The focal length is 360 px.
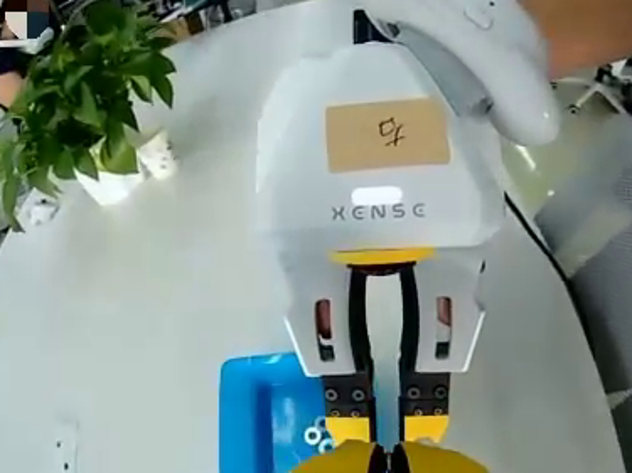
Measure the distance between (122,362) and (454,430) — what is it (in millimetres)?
364

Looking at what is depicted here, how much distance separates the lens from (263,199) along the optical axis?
8.2 cm

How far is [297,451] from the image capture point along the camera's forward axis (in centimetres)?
25.5

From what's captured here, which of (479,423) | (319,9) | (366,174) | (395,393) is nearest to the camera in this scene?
(366,174)

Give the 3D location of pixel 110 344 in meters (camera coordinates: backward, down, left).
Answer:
(-0.382, 0.122, 0.266)

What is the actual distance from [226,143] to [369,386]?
1.747 ft

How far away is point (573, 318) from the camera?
0.26m

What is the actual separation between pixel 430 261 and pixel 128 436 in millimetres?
358

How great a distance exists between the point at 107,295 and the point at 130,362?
0.13 meters

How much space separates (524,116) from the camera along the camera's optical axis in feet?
0.23

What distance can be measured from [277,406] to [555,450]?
24.1 cm

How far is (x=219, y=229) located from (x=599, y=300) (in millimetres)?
453

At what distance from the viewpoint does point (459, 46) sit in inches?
2.67

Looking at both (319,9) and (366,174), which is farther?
(319,9)

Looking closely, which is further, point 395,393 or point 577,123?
point 577,123

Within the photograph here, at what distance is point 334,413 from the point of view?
147 mm

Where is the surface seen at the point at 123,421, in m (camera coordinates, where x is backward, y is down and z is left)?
(-0.310, 0.187, 0.221)

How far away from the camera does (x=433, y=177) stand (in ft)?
0.23

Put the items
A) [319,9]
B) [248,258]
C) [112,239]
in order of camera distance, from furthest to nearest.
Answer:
1. [319,9]
2. [112,239]
3. [248,258]

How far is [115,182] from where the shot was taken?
1.829 feet

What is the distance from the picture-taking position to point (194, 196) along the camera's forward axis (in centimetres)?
51.7

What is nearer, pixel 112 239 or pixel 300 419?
pixel 300 419

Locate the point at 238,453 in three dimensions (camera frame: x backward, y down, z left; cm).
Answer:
(-23.9, 16.6, 6.9)
